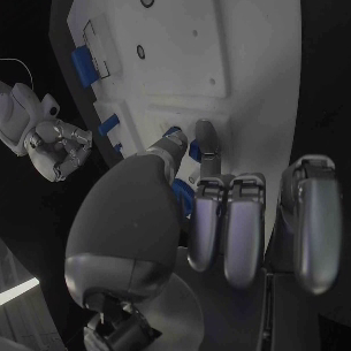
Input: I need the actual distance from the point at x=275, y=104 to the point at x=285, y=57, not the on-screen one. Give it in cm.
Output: 2.7 centimeters.
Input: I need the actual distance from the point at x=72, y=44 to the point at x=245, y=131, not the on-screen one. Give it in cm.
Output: 42.6 centimeters.
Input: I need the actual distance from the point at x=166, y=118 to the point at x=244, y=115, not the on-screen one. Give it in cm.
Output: 8.7 centimeters.
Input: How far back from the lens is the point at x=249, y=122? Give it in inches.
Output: 4.3 inches.
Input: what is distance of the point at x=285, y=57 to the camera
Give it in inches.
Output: 2.6 inches.
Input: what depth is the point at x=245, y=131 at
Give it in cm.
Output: 11.7 centimeters.
